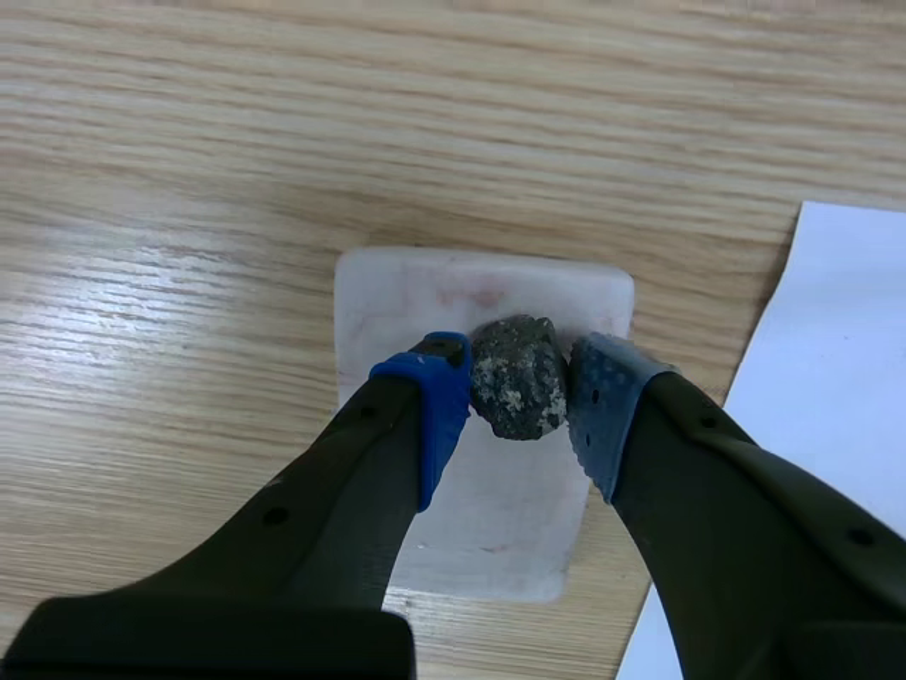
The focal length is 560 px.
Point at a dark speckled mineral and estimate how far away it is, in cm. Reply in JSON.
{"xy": [520, 373], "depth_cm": 12.7}
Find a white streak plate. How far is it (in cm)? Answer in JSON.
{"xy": [425, 292], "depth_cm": 12.1}
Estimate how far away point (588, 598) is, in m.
0.18
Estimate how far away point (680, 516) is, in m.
0.10
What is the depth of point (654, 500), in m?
0.10
